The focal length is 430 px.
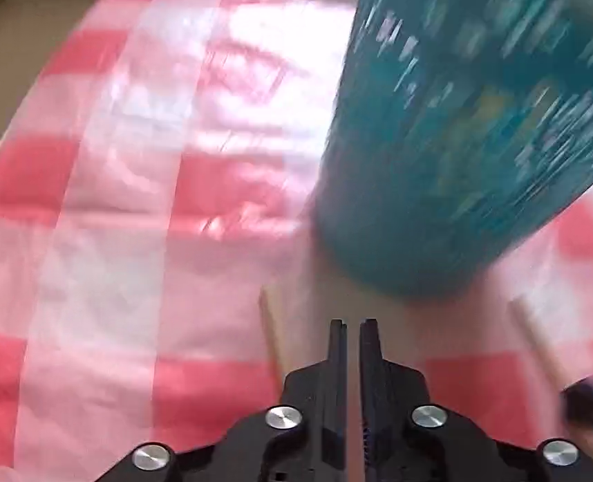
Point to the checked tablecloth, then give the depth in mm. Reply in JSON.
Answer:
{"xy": [86, 259], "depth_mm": 185}

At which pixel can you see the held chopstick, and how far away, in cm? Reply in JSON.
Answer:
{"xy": [537, 350], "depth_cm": 20.2}

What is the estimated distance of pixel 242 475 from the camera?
65mm

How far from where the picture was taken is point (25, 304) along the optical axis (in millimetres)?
166

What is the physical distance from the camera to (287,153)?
0.246 m

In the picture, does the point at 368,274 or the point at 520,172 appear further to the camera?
the point at 368,274

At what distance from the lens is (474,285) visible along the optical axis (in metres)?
0.219

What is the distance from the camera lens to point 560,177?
4.62 inches

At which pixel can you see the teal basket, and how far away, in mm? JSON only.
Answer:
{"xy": [486, 135], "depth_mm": 111}

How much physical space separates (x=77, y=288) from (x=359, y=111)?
5.66 inches

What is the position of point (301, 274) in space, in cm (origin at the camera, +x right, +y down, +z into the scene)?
(0.2, 1.6, 20.5)

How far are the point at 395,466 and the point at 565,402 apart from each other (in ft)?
0.539

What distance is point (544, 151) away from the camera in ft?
0.356

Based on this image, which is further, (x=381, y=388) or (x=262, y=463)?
(x=381, y=388)

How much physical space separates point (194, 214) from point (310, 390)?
0.450ft

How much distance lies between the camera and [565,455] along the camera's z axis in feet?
0.196

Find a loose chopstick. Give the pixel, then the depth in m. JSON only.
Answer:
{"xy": [279, 350], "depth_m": 0.182}

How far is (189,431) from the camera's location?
0.155 metres

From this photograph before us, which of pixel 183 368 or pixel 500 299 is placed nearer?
pixel 183 368

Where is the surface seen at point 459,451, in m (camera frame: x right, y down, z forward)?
(0.029, 0.039, 0.067)

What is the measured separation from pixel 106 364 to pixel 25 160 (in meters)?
0.129
